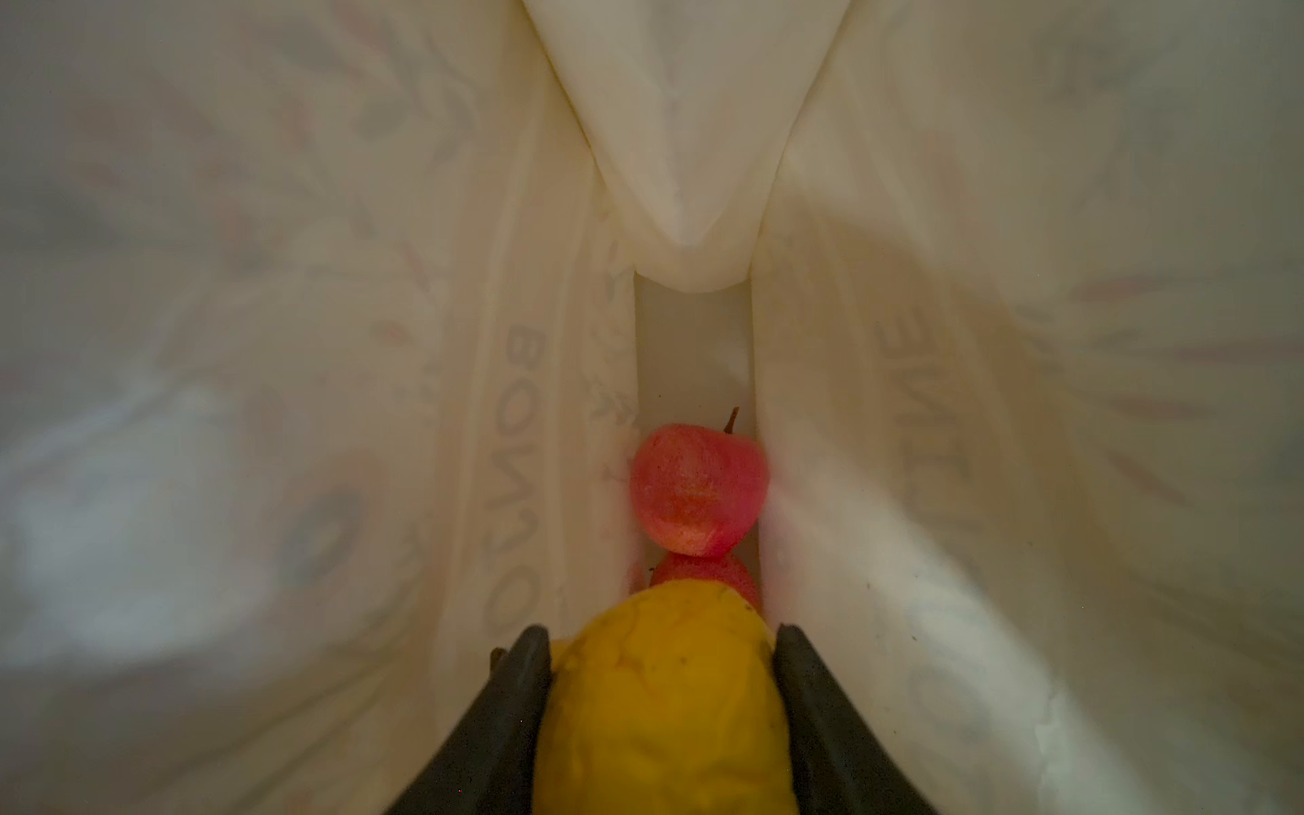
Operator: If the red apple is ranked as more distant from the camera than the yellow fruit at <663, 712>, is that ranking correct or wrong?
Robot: correct
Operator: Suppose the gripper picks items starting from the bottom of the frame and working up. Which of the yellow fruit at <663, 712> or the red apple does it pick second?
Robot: the red apple
